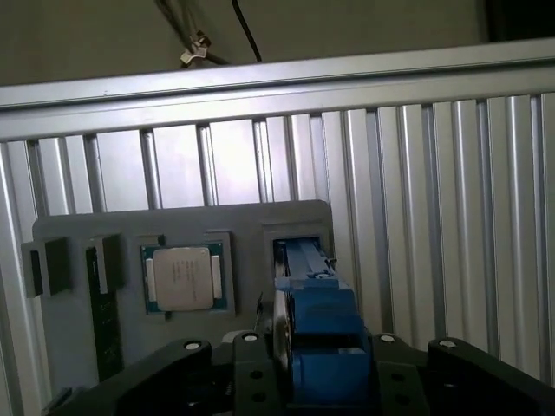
Depth-wise, which is further back, pixel (42, 172) or the disk @ (316, 303)? Pixel (42, 172) lies farther out.
Could you work out the distance between the disk @ (316, 303) and pixel (538, 130)? A rough figure will do. roughly 24 cm
I'd like the distance from the camera to pixel (379, 351). A rough figure will do. I'd say 10 cm.
Depth reading at pixel (287, 208)? A rough figure will do. Looks like 24 cm.
I want the one farther from the camera, pixel (323, 153) or pixel (378, 380). Pixel (323, 153) is deeper.
Work out how far pixel (365, 135) is from the camera's viewpoint. A rough figure will do. I'd say 24 cm.
